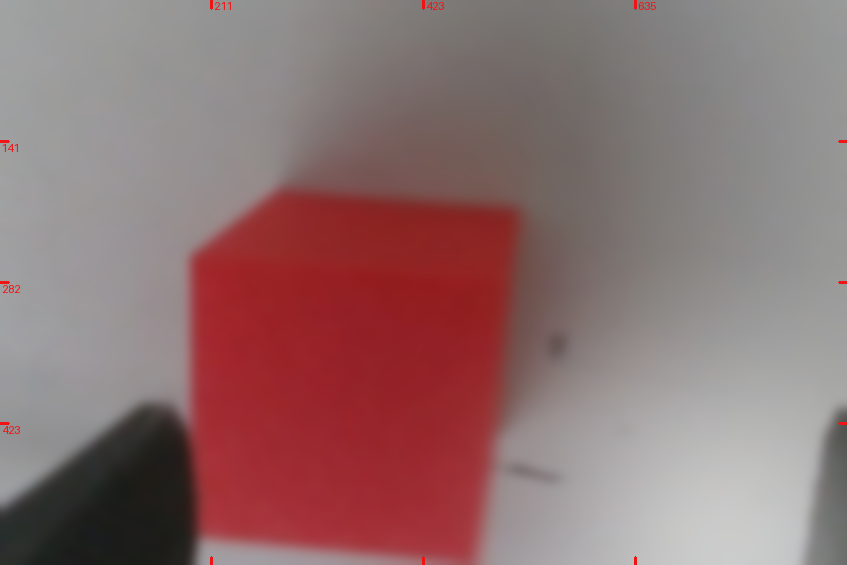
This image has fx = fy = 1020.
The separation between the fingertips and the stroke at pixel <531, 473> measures 0.090 meters.
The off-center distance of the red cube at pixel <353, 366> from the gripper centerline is 0.020 meters to the left.
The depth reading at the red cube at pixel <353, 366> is 0.153 meters.
